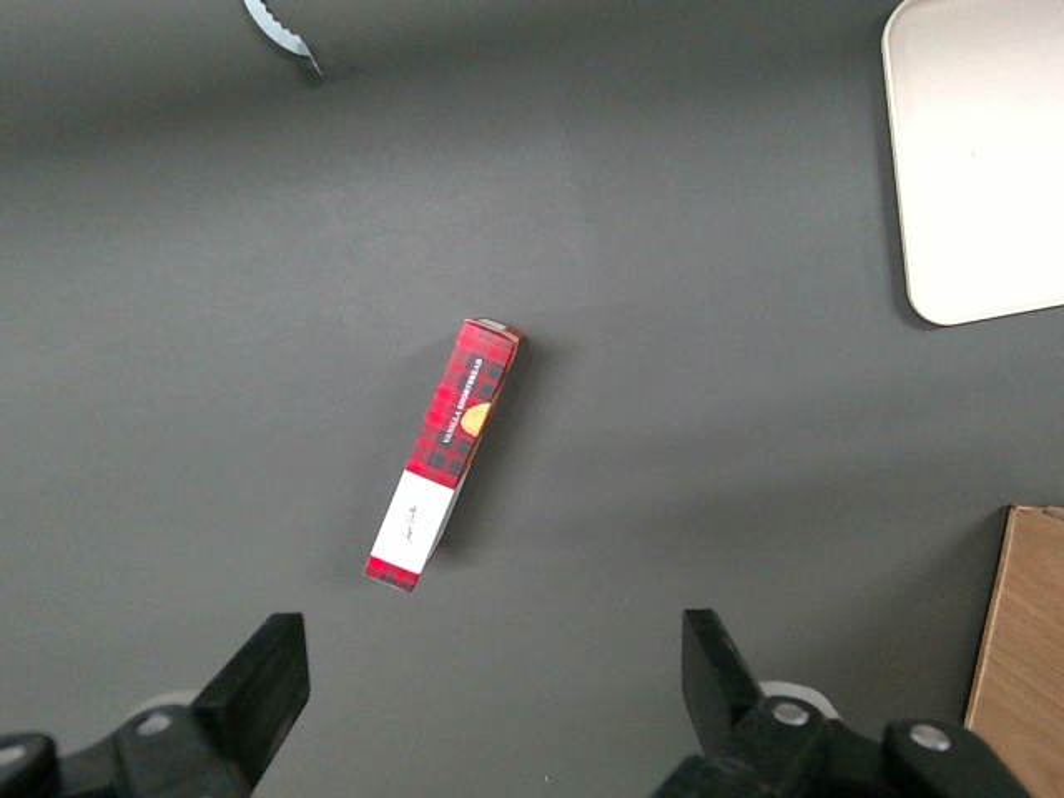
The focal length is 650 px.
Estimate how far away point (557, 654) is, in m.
0.594
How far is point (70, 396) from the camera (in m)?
0.565
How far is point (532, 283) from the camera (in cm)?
54.0
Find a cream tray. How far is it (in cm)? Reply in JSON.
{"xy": [981, 165], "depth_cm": 51.9}
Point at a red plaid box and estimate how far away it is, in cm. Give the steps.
Location: (443, 458)
Opposite edges: (415, 442), (471, 464)
Size in the image = √((471 − 415)² + (464 − 442)²) = 60 px
Real size ≈ 4.6 cm
Distance from the camera = focal length × real size / size in the image = 650 × 4.6 / 60 = 49.8 cm
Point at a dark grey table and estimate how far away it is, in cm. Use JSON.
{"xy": [699, 300], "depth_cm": 53.8}
